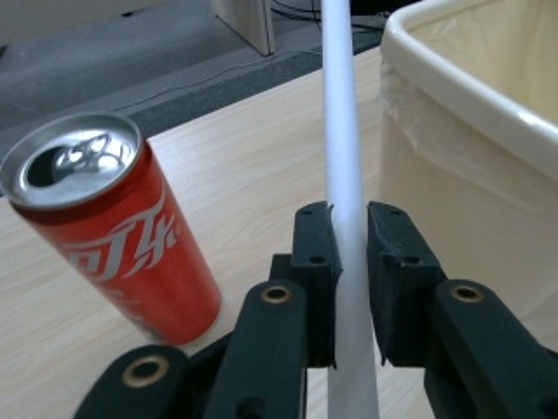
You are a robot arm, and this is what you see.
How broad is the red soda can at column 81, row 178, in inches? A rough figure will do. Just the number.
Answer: 2
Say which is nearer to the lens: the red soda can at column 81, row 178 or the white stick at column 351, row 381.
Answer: white stick
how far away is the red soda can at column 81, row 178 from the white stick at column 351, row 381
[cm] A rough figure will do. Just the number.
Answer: 12
